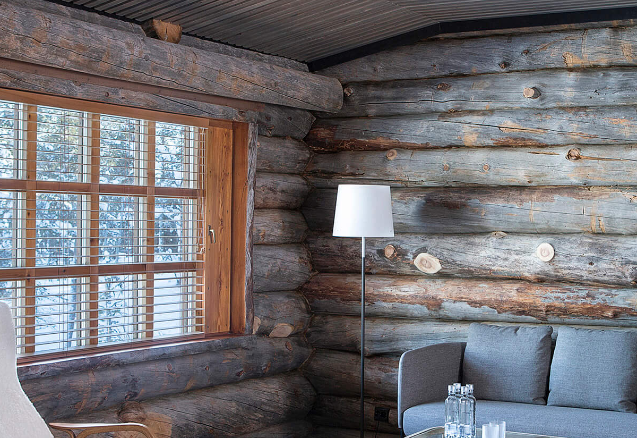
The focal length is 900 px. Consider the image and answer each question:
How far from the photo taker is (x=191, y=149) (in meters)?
6.14

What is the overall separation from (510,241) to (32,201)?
3.08 metres

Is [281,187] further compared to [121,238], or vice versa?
[281,187]

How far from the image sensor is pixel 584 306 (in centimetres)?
583

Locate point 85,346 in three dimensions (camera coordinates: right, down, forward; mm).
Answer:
(-1385, 759, 5391)

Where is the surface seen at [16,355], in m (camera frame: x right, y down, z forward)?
(-1.53, 0.70, 4.63)

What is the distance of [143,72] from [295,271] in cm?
216

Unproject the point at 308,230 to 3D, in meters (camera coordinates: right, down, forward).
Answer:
(-0.08, 0.09, 6.94)

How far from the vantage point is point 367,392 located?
663 centimetres

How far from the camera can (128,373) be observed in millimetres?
5348

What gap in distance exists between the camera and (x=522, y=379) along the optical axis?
5.60 m

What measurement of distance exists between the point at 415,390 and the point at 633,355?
135 centimetres

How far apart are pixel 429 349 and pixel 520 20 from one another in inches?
88.7

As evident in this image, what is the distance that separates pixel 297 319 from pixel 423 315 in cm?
98

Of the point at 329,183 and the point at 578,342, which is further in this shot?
the point at 329,183

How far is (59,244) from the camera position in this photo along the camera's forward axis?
523 cm

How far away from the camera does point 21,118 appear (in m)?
5.00

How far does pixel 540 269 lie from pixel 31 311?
10.6 feet

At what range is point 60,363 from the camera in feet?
16.1

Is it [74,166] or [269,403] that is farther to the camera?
[269,403]

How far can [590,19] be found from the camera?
574cm
